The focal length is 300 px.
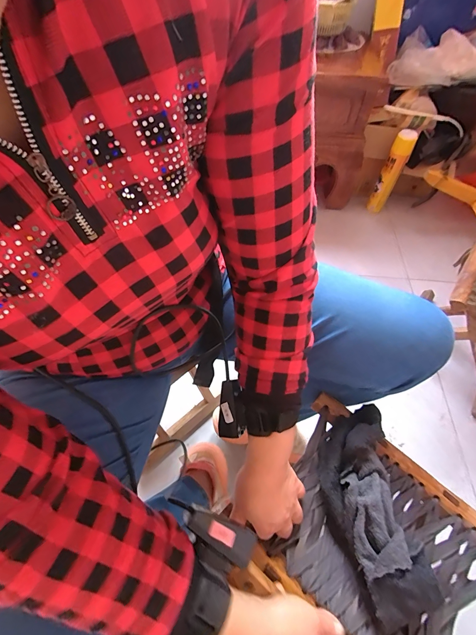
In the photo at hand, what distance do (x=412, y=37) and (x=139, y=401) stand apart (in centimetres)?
159.3

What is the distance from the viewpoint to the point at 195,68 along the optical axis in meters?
0.16

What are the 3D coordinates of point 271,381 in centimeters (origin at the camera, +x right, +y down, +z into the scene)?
(3.5, 6.7, 31.4)

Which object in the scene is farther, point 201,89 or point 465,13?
point 465,13

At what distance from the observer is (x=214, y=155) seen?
204 mm

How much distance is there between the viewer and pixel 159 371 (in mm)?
426

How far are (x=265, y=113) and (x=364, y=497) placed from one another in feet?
1.36

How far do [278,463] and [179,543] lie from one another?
130 mm

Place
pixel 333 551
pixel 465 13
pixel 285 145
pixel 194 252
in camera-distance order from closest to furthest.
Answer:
pixel 285 145
pixel 194 252
pixel 333 551
pixel 465 13

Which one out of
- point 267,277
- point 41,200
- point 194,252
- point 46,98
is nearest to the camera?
point 46,98

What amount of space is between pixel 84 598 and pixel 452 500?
43.0cm

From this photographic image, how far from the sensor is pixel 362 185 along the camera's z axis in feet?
4.21

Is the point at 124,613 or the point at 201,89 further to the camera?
the point at 124,613

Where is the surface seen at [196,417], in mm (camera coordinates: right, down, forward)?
(-104, 250, 746)

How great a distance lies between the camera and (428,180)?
1.16 metres

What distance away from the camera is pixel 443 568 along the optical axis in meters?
0.38

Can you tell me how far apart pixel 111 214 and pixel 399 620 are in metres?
0.49

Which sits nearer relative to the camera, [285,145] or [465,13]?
[285,145]

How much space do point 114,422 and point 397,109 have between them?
1.39 meters

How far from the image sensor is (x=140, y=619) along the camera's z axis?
8.35 inches

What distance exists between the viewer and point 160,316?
34.2cm

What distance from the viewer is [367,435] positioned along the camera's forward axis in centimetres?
40.1

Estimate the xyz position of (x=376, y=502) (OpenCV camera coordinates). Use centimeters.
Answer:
(16.8, 22.4, 36.3)
